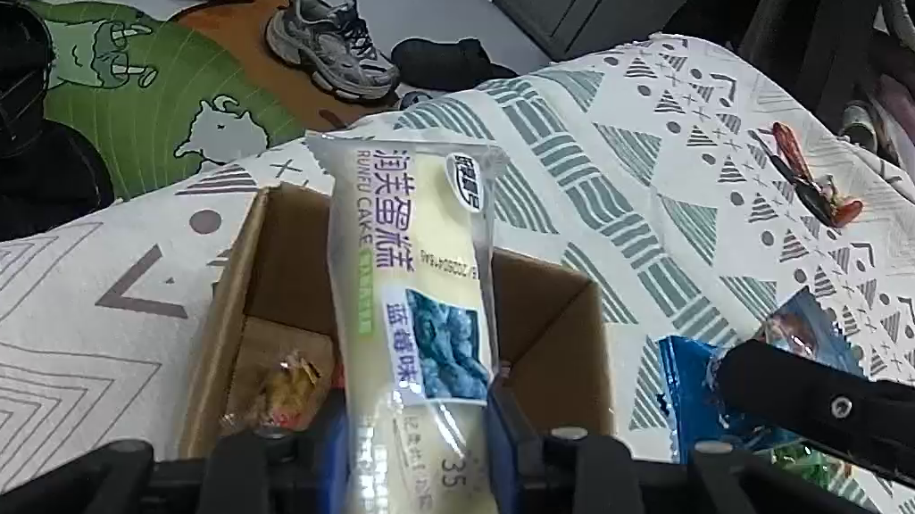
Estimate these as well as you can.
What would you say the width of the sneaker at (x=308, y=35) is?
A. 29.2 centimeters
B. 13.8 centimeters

B

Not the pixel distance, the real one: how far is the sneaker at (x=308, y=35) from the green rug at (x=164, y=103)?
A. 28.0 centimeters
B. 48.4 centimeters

A

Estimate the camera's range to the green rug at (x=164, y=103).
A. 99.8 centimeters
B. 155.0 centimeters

A

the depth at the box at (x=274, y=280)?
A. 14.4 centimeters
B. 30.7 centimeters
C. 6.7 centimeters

B

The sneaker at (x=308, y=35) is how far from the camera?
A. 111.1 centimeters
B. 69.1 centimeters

A

